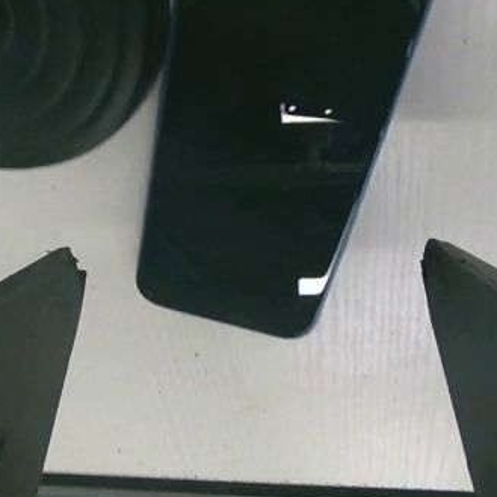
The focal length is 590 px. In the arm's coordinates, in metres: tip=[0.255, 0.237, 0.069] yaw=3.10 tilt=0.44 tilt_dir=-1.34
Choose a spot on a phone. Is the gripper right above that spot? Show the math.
Phone: at (301, 15)
Spot straight below the gripper: (273, 169)
Error right in the picture ≈ 0.008 m
Error up in the picture ≈ 0.050 m
Picture right, in the arm's axes = (cos(yaw), sin(yaw)) = (cos(3.10), sin(3.10)) = (-0.999, 0.042)
Picture up, in the arm's axes = (-sin(yaw), cos(yaw)) = (-0.042, -0.999)
Move = error right · picture right + error up · picture up = 0.008 · (-0.999, 0.042) + 0.050 · (-0.042, -0.999) = (-0.010, -0.050) m
New position = tip + move = (0.255, 0.237) + (-0.010, -0.050) = (0.245, 0.187) m
Length of the move = √((-0.010)² + (-0.050)²) = 0.051 m
Lined up (within 0.02 m)? 0.051 ≥ 0.02, so no
